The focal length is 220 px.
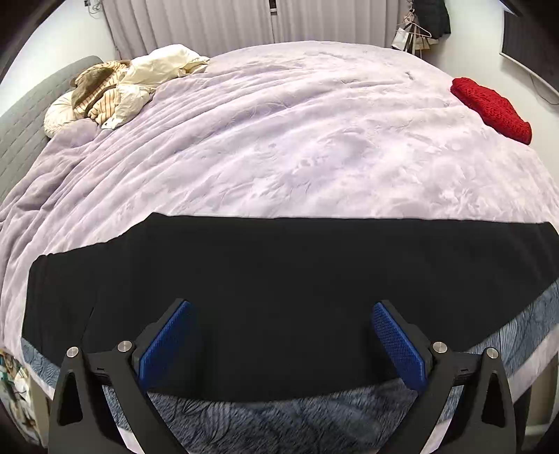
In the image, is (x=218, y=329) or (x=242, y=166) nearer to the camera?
(x=218, y=329)

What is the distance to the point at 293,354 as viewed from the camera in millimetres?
107

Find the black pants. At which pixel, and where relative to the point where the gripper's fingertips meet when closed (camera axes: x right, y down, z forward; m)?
[279, 285], offset (0.000, -0.005, 0.001)

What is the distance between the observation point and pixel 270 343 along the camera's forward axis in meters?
0.111

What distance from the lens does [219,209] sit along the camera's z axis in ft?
0.736

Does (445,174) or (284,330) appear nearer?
(284,330)

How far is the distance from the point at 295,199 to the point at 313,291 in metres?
0.113

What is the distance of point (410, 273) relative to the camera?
0.130 metres

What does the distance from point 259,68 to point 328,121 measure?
484mm

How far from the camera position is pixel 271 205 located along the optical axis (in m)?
0.215

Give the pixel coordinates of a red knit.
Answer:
(493, 110)

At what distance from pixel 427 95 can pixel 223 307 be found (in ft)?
1.949

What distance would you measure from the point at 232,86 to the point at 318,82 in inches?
9.03

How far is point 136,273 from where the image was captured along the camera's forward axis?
0.157 m

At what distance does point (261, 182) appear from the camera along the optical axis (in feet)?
0.780

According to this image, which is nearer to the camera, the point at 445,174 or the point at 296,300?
the point at 296,300

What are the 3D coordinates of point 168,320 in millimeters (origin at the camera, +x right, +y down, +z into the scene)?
(-49, 37, 81)

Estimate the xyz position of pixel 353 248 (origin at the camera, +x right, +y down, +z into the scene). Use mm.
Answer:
(51, 7, 145)

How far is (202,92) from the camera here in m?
0.484
